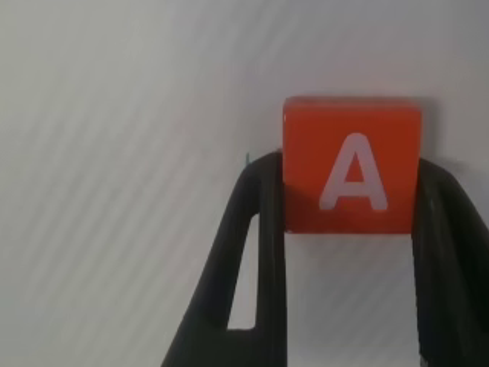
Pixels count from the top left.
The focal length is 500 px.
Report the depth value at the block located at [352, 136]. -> Roughly 110 millimeters.
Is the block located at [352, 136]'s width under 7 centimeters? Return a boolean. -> true
